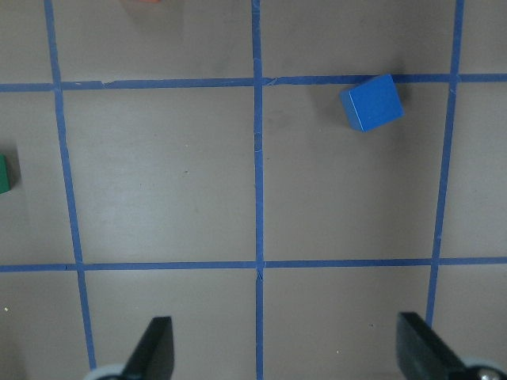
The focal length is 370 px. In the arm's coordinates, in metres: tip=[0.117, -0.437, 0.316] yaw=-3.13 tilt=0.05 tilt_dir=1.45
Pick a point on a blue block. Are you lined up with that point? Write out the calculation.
Blue block: pixel (372, 104)
Going straight down, the gripper lands at: (266, 194)
Error right in the picture ≈ 0.116 m
Error up in the picture ≈ 0.109 m
Picture right, in the arm's axes = (cos(yaw), sin(yaw)) = (cos(-3.13), sin(-3.13)) = (-1.000, -0.012)
Picture up, in the arm's axes = (-sin(yaw), cos(yaw)) = (0.012, -1.000)
Move = error right * picture right + error up * picture up = 0.116 * (-1.000, -0.012) + 0.109 * (0.012, -1.000) = (-0.115, -0.110) m
Goal = tip + move = (0.117, -0.437) + (-0.115, -0.110) = (0.002, -0.547) m
Length of the move = sqrt((-0.115)^2 + (-0.110)^2) = 0.159 m
Lined up (within 0.02 m)? 0.159 >= 0.02, so no
